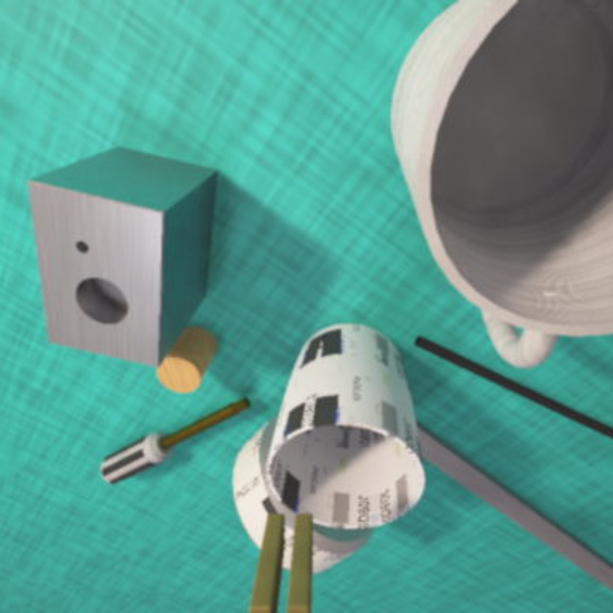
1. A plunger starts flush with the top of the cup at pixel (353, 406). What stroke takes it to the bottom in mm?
79
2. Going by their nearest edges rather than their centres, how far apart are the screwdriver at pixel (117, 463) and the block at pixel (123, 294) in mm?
68
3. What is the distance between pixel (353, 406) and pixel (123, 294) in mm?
110
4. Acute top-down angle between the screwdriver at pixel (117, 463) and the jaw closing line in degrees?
34
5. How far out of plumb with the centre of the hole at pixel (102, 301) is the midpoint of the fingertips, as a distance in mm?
100
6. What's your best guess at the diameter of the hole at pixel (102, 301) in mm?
22
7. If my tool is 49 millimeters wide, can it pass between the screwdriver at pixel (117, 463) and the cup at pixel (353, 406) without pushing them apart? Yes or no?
no
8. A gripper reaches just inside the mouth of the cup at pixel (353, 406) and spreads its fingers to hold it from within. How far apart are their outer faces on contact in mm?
66
